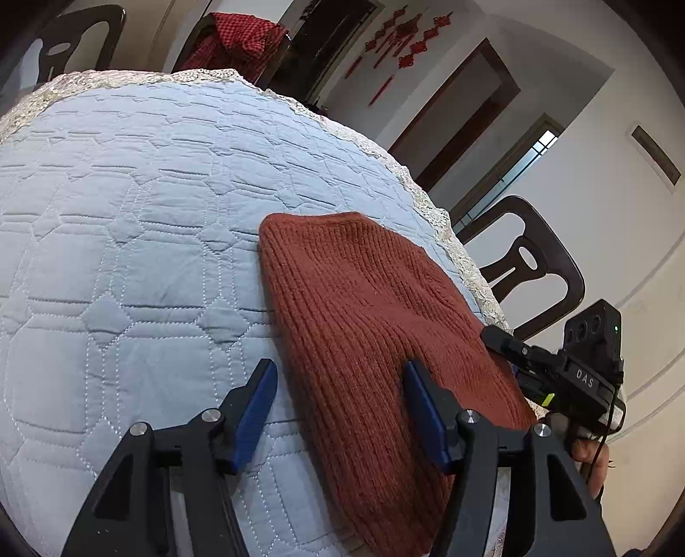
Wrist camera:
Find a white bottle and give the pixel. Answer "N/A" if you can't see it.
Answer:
N/A
Along the viewing direction, how far away is the spot at (283,218)?
Answer:
Maybe 16.4 cm.
sweater visible? True or false?
Answer:
True.
